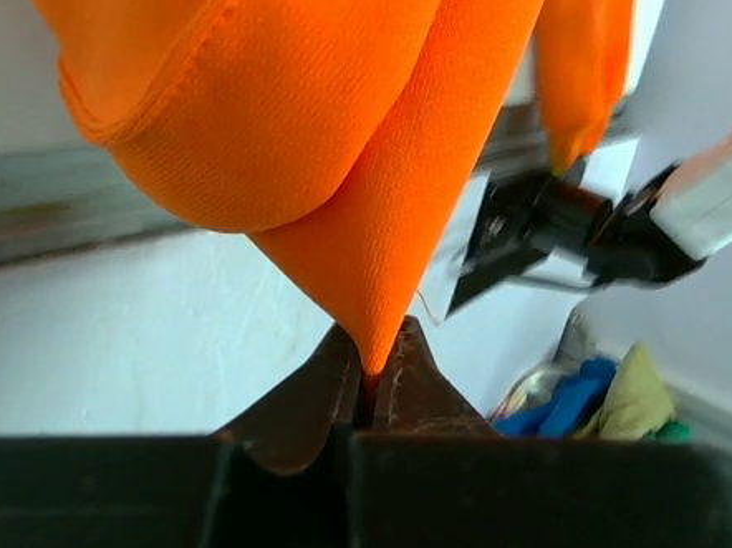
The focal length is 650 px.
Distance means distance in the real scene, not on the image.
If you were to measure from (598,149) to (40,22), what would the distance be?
57.7 centimetres

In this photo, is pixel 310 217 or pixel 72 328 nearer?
pixel 310 217

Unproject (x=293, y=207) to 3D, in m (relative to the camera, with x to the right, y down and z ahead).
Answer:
(-0.012, -0.011, 0.107)

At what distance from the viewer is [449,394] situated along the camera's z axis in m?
0.095

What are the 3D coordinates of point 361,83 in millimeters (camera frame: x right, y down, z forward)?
(-1, -30, 103)

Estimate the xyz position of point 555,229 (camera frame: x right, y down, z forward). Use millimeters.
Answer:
(157, -37, 530)

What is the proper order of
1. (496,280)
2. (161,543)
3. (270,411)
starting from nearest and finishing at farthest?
(161,543) < (270,411) < (496,280)

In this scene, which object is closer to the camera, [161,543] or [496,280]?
[161,543]

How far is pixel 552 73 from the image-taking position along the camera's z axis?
0.470 metres

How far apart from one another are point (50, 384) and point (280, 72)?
0.198 m

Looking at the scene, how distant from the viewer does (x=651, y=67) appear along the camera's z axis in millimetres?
725

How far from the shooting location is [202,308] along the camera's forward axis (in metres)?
0.297

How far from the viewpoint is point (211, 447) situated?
0.129 ft

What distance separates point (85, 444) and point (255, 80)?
0.238ft

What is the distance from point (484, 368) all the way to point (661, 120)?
36.8cm

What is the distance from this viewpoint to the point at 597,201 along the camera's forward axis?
51.7cm

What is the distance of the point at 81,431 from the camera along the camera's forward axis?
27.1 cm

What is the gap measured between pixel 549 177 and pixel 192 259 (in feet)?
1.169

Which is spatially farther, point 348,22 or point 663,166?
point 663,166

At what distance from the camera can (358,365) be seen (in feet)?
0.358

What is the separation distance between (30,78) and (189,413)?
0.569 ft

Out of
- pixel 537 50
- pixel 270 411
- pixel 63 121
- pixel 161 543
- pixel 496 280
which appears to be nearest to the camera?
pixel 161 543

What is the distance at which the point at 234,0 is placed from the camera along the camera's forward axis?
0.310ft
